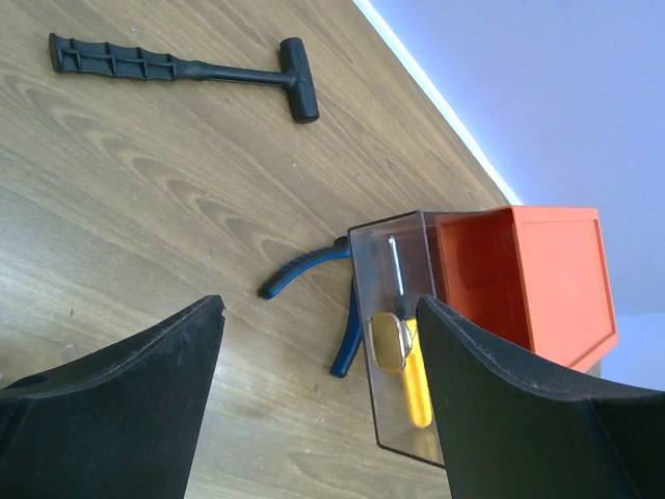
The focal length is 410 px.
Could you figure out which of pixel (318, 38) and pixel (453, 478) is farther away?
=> pixel (318, 38)
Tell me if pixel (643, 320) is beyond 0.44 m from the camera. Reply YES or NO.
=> YES
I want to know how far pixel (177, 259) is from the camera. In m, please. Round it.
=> about 0.29 m
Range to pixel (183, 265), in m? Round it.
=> about 0.29 m
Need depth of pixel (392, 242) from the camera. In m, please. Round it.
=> about 0.27 m
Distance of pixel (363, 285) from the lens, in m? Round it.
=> about 0.29 m
